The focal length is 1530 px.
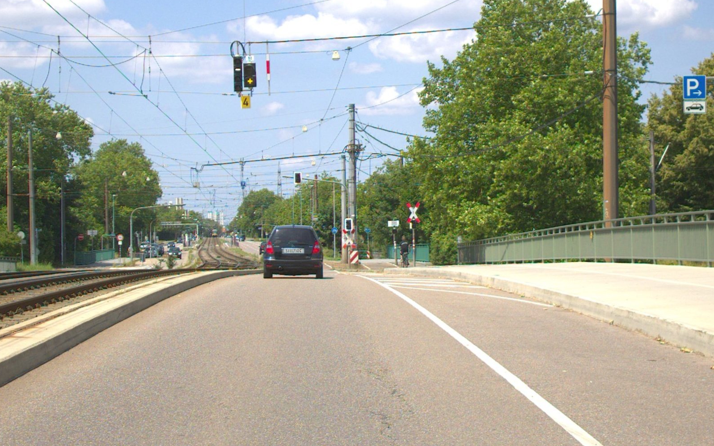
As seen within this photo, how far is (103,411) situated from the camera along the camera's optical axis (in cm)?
1121

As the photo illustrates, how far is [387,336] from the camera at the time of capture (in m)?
18.1

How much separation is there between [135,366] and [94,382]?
135 centimetres

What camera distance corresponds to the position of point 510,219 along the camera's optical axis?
74.7 meters

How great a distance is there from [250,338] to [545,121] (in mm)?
60696

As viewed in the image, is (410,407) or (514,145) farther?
(514,145)

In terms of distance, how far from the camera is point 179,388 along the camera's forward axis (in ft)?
41.3

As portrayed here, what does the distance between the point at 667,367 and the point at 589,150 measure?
59383mm

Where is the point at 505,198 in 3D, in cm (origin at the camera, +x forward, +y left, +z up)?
(7510, -729, 118)

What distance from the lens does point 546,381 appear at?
13269mm

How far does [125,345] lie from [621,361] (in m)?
5.38

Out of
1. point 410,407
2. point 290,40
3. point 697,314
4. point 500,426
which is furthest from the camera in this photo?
point 290,40

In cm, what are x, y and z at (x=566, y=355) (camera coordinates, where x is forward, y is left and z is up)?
(1585, -216, -136)

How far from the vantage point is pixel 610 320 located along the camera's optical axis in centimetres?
2117

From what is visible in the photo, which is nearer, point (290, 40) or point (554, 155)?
point (290, 40)

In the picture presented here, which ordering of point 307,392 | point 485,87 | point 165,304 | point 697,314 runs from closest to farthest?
point 307,392 → point 697,314 → point 165,304 → point 485,87

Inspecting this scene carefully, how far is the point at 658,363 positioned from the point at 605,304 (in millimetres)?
6856

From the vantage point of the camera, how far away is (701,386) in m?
13.0

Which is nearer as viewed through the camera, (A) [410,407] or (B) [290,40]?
(A) [410,407]

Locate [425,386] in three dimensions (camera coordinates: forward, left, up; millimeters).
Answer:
(12878, -578, -1364)

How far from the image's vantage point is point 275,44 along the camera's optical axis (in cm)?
4749

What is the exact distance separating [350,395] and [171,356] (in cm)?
374

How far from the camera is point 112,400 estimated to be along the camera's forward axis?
11.8 metres
